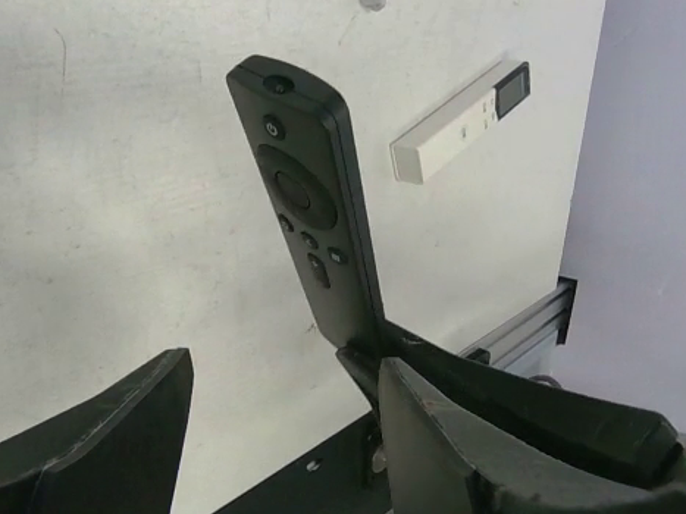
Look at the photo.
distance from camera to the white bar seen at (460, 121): 17 inches
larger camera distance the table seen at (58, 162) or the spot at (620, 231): The spot at (620, 231)
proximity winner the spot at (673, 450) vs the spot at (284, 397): The spot at (673, 450)
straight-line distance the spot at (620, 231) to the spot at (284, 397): 19 inches
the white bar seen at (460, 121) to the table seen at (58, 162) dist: 11 inches
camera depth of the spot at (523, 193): 23 inches
